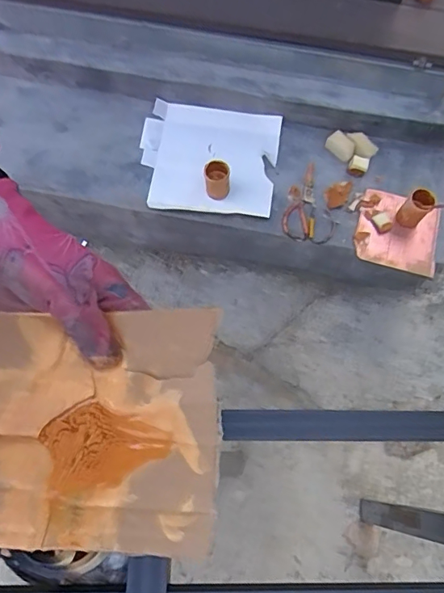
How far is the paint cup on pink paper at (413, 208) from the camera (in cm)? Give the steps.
Edge pixels: (397, 224), (431, 192)
Actual span ≈ 10.3 cm
Apparent span = √((431 − 397)² + (224 − 192)²) = 47 px
Focal length ≈ 460 px
Depth = focal length × actual span / apparent span = 460 × 10.3 / 47 = 100.8 cm
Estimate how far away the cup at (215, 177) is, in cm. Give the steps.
Edge pixels: (216, 159), (216, 200)
Actual span ≈ 9.0 cm
Apparent span = 200 − 159 = 41 px
Depth = focal length × actual span / apparent span = 460 × 9.0 / 41 = 101.0 cm
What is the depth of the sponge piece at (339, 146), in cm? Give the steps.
Edge pixels: (329, 136), (352, 156)
Actual span ≈ 7.4 cm
Apparent span = √((352 − 329)² + (156 − 136)²) = 30 px
Depth = focal length × actual span / apparent span = 460 × 7.4 / 30 = 113.5 cm
